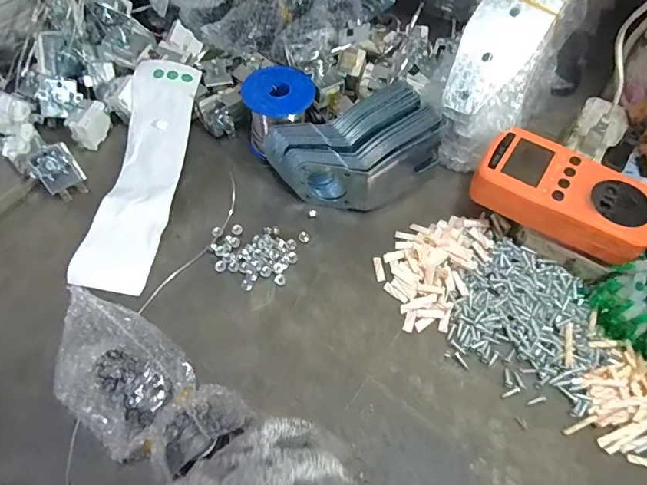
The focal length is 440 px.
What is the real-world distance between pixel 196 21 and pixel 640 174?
0.46 m

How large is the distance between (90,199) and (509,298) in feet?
1.17

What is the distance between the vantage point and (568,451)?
29.7 cm

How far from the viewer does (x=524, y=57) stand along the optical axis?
354mm

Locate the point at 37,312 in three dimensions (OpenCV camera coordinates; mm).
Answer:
(-215, 53, 332)

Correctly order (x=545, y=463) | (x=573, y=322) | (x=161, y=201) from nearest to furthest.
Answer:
(x=545, y=463) < (x=573, y=322) < (x=161, y=201)

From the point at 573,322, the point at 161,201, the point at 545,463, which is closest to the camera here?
the point at 545,463

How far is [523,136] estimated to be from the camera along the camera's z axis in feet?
1.17

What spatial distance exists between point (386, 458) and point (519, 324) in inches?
5.53

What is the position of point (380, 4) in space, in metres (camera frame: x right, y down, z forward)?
(0.063, -0.262, 0.490)

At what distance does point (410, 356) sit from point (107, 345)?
0.20m

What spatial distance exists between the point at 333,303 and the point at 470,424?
128mm

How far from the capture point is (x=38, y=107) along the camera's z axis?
411 millimetres

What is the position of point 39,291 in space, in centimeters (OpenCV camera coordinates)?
(-21.8, 3.7, 34.0)

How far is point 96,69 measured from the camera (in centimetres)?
41.2

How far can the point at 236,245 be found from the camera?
1.208ft

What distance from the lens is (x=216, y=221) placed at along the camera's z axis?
0.38 meters

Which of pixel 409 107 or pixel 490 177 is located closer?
pixel 490 177

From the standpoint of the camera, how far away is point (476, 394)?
31.4 cm

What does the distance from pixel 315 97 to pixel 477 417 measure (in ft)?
0.95

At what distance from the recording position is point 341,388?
1.043ft

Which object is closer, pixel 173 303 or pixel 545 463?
pixel 545 463

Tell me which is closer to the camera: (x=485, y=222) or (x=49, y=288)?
(x=49, y=288)
